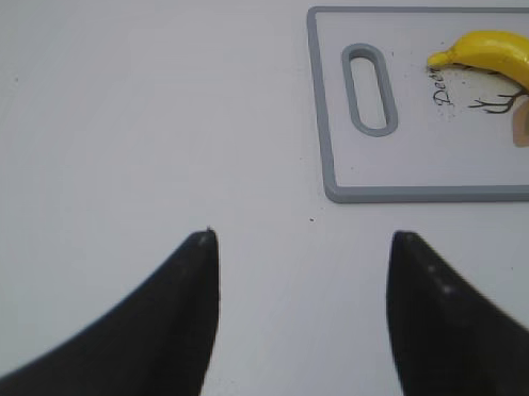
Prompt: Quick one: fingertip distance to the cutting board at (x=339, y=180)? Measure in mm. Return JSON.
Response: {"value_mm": 283}

